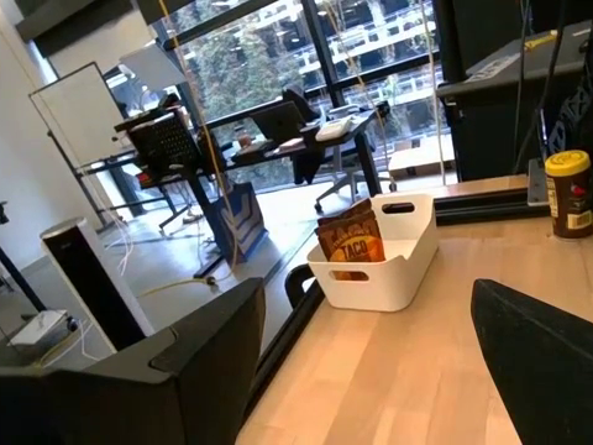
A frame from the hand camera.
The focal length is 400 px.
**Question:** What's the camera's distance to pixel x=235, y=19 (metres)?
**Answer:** Roughly 3.384 metres.

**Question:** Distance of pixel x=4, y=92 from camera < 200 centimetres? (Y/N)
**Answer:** N.

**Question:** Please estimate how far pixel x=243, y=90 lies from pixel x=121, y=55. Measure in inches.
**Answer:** Roughly 49.0 inches.

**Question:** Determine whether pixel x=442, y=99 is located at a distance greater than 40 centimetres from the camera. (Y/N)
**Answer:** Y.

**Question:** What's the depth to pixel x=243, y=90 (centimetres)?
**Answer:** Roughly 358.1 centimetres.

